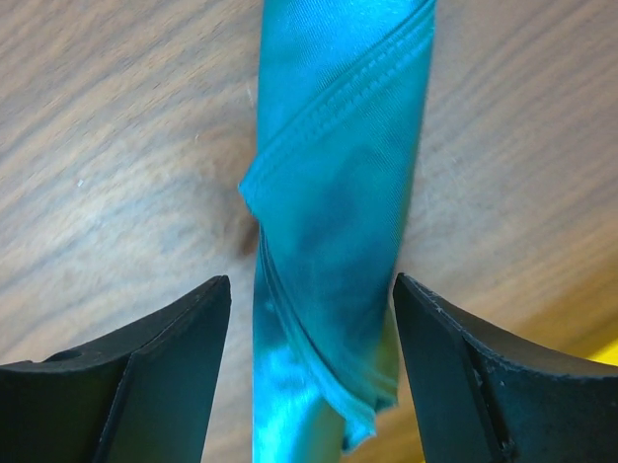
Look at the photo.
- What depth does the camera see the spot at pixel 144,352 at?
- 7.8 centimetres
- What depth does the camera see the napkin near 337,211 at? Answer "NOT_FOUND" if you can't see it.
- 13.4 centimetres
